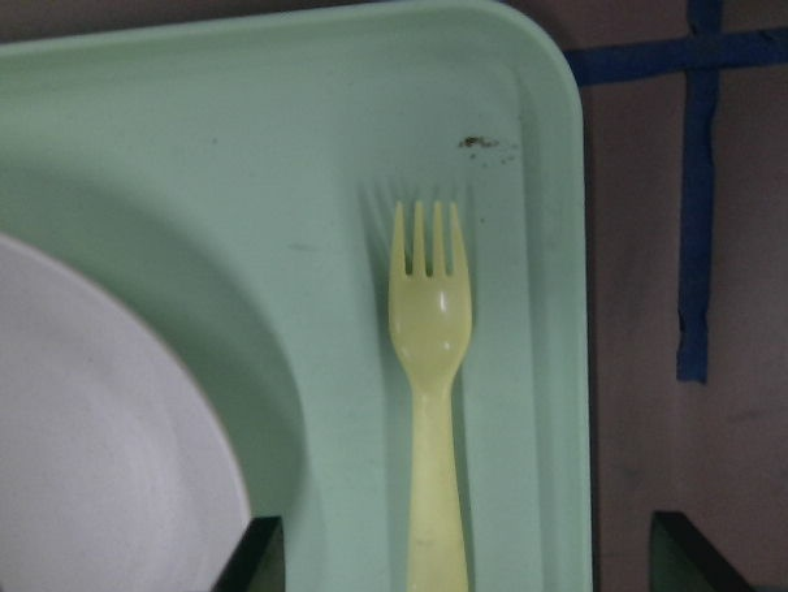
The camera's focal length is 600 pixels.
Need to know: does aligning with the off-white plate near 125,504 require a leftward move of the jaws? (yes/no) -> Yes
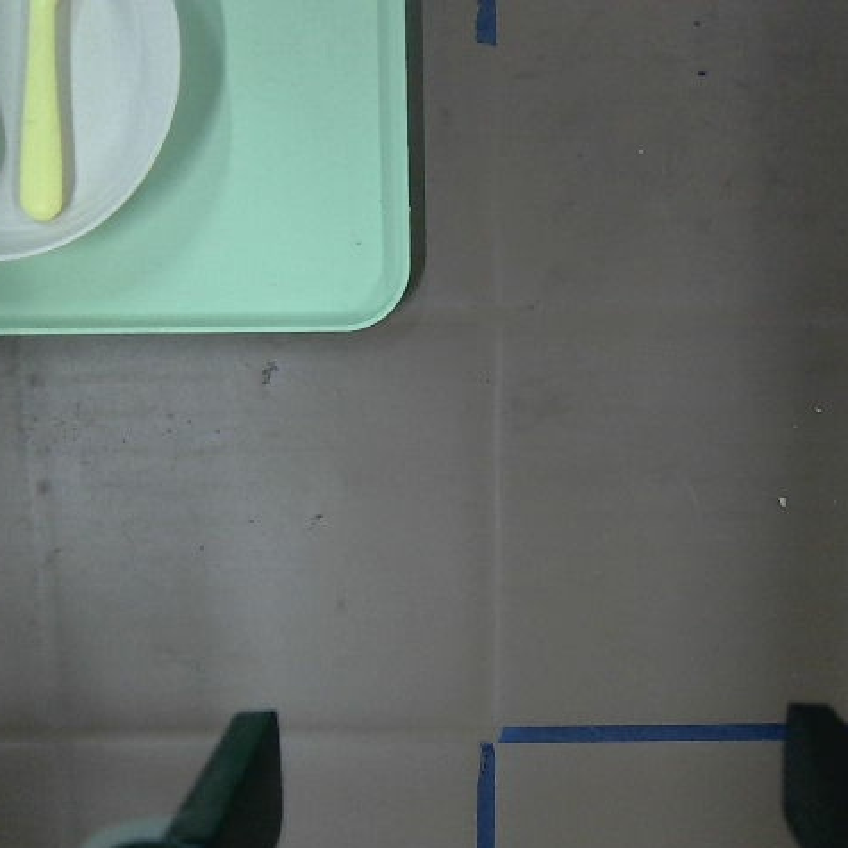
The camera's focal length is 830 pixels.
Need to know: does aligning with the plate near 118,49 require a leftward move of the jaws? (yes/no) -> Yes
